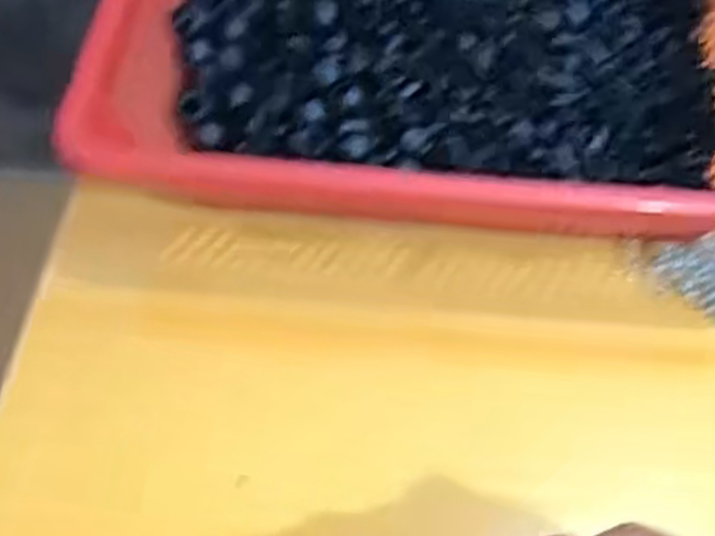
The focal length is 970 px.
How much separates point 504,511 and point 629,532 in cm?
10.1

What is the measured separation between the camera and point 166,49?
0.459m

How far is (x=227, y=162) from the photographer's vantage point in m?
0.440

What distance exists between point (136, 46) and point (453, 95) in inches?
5.62

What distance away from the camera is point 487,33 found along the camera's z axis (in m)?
0.462

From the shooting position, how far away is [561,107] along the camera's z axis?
44.9 centimetres

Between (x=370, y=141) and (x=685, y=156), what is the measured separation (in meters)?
0.146

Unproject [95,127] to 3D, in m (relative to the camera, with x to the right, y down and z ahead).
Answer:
(-0.104, -0.056, 0.403)

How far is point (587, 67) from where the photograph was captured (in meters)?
0.455

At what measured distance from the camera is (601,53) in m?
0.458

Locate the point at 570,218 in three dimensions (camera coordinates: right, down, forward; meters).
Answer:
(0.096, -0.022, 0.430)

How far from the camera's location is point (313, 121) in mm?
453

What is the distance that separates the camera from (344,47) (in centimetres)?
46.6

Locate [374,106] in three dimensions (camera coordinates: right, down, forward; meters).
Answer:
(0.009, -0.075, 0.454)

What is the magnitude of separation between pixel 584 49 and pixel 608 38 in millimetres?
14

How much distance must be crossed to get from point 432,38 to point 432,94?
0.099 ft

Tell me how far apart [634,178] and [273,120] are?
16.8 centimetres

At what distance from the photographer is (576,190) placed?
1.413 feet
